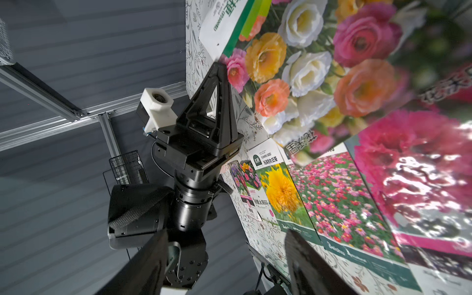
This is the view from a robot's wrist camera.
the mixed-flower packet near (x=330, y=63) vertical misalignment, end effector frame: 8.3 cm up
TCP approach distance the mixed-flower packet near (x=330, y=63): 10.4 cm
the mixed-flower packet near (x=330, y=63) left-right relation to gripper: Right
